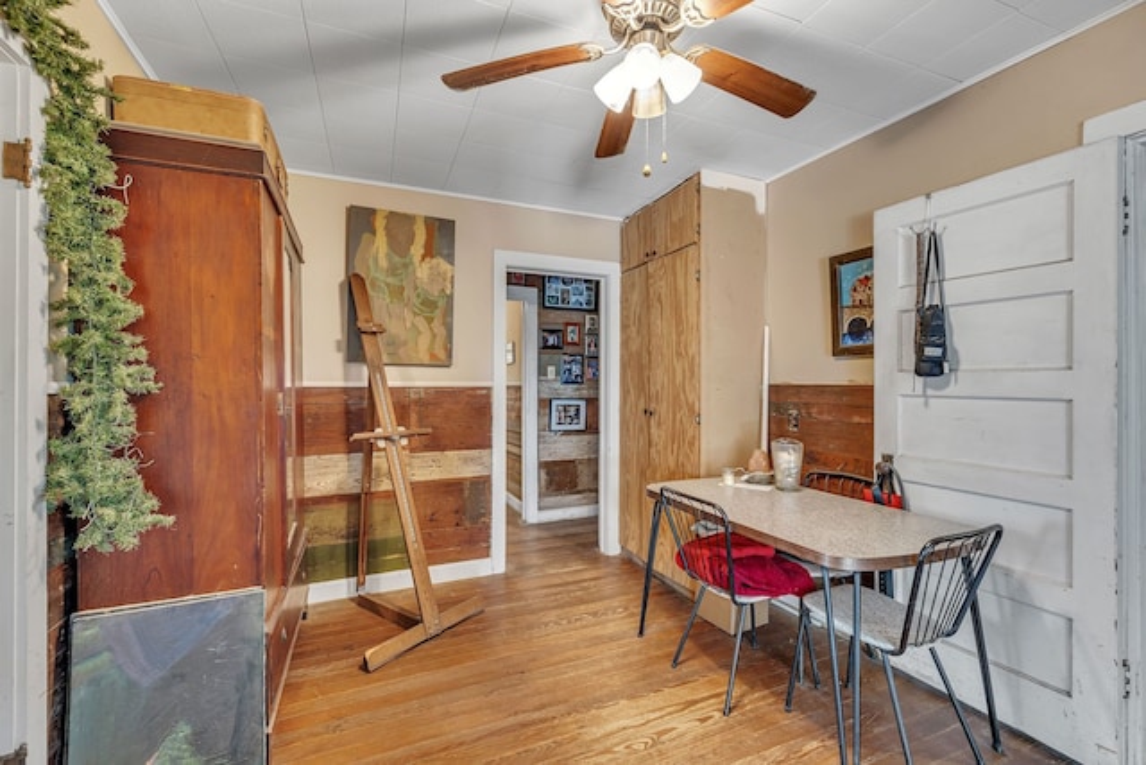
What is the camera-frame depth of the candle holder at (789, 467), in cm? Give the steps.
Opposite edges: (787, 437), (787, 491)
True size across the line of sight ≈ 26.2 cm
Size in pixels = 491 - 437 = 54 px
Focal length ≈ 510 px
Distance from the camera = focal length · true size / size in pixels = 510 · 26.2 / 54 = 247.4 cm
